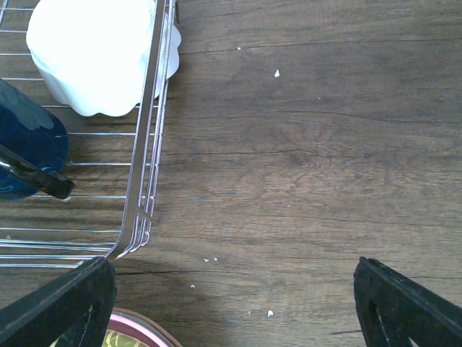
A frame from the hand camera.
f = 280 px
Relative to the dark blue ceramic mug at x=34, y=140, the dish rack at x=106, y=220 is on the right in the image.
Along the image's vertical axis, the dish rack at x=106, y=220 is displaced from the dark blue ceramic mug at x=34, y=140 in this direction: down.
